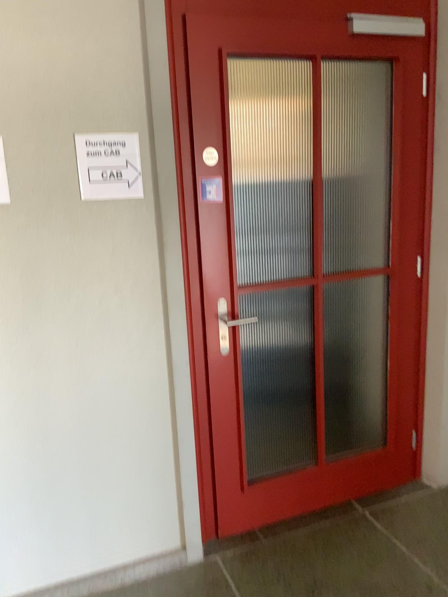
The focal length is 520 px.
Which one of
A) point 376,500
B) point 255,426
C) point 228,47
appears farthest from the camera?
point 376,500

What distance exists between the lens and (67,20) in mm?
1634

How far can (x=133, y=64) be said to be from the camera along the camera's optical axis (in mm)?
1738

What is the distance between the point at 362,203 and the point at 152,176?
118 centimetres

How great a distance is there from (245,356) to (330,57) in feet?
4.10

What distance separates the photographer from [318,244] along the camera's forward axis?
221 centimetres

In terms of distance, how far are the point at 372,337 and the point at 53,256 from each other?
1.69 metres

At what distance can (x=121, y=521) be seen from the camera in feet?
6.74

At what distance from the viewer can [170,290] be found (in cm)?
194

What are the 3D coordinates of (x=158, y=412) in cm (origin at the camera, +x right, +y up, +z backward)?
(-26, -44, -202)

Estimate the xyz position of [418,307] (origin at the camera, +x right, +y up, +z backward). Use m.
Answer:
(0.92, -0.04, -2.45)

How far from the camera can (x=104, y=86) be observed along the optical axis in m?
1.72

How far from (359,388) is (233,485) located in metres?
0.87

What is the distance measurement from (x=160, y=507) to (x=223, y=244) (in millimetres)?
1092

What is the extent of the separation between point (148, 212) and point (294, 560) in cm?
150

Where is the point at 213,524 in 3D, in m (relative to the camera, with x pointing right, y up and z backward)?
(-0.04, -0.99, -2.27)

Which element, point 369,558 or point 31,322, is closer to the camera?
point 31,322

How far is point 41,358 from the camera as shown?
1812 mm

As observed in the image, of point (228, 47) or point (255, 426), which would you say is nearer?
point (228, 47)

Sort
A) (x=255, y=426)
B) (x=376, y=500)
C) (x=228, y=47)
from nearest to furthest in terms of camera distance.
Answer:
(x=228, y=47), (x=255, y=426), (x=376, y=500)

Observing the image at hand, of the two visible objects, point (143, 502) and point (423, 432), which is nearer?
point (143, 502)

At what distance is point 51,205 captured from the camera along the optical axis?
173 centimetres

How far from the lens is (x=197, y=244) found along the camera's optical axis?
2024 millimetres
